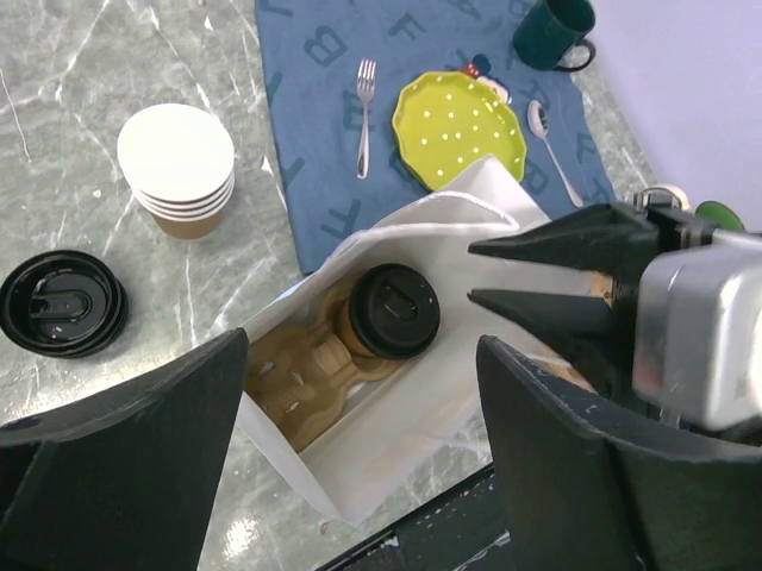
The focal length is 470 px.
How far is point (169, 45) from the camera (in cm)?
54.0
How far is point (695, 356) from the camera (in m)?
0.119
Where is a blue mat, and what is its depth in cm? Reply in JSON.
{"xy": [322, 143], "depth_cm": 56.1}
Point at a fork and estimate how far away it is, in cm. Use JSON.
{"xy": [364, 114], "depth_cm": 59.3}
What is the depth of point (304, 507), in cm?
46.3
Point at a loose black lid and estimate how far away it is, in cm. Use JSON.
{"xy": [60, 302], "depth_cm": 39.8}
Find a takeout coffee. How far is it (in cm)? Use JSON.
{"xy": [392, 312], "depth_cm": 40.8}
